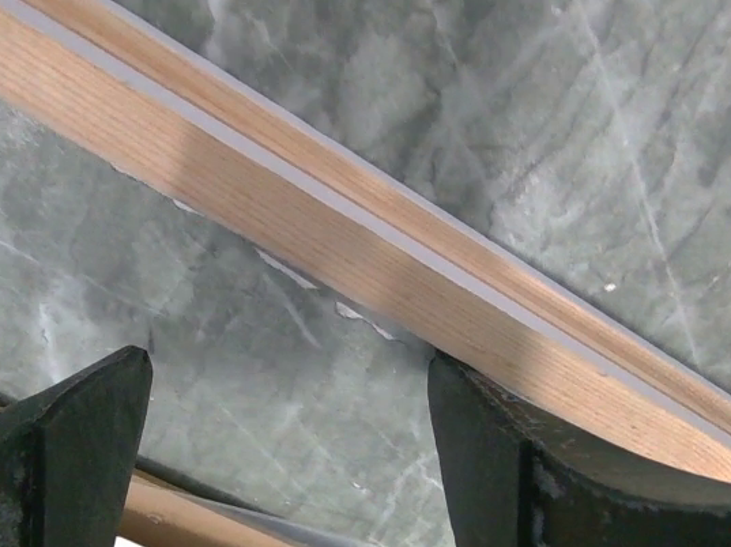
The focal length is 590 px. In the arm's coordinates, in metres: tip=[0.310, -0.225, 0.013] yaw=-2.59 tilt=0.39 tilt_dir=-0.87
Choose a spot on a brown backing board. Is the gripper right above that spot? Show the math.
Brown backing board: pixel (590, 373)
Spot straight below the gripper: (287, 350)
Error right in the image ~ 0.074 m
Error up in the image ~ 0.002 m
Image right, in the arm's axes = (cos(yaw), sin(yaw)) = (cos(-2.59), sin(-2.59)) = (-0.852, -0.524)
Image up, in the arm's axes = (-sin(yaw), cos(yaw)) = (0.524, -0.852)
Move = error right * image right + error up * image up = 0.074 * (-0.852, -0.524) + 0.002 * (0.524, -0.852) = (-0.062, -0.040) m
New position = tip + move = (0.310, -0.225) + (-0.062, -0.040) = (0.248, -0.265) m
Distance to move = sqrt((-0.062)**2 + (-0.040)**2) = 0.074 m
Lined up (within 0.02 m)? 0.074 >= 0.02, so no
